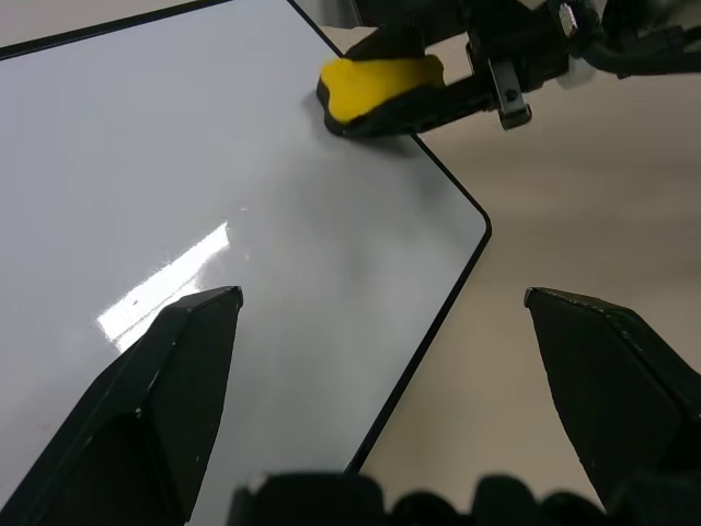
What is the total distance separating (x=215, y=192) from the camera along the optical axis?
0.17 meters

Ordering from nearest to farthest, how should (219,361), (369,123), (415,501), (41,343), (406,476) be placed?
(415,501) < (219,361) < (41,343) < (406,476) < (369,123)

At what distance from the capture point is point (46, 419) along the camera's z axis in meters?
0.12

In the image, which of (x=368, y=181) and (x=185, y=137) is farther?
(x=368, y=181)

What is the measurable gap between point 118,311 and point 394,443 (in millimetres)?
112

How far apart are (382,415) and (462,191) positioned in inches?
5.99

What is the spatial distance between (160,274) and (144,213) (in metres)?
0.02

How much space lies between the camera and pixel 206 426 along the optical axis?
79mm

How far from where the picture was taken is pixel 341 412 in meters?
0.17

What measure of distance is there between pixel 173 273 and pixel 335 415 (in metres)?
0.08

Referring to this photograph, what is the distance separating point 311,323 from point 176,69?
4.97 inches

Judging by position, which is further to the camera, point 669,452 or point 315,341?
point 315,341

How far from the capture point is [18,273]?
127mm

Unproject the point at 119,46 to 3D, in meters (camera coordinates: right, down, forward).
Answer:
(-0.096, -0.091, 0.178)

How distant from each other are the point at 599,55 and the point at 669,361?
14.7cm

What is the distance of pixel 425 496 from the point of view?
57 mm

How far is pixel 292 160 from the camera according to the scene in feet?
0.66

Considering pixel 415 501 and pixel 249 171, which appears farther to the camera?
pixel 249 171

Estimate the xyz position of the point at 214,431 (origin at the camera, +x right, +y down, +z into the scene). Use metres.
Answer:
(-0.026, 0.033, 0.084)

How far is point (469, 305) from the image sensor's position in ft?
0.74

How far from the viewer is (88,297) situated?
135 millimetres

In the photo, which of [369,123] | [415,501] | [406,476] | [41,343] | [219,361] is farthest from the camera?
[369,123]

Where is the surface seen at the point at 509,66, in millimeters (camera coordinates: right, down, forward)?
(68, -84, 180)
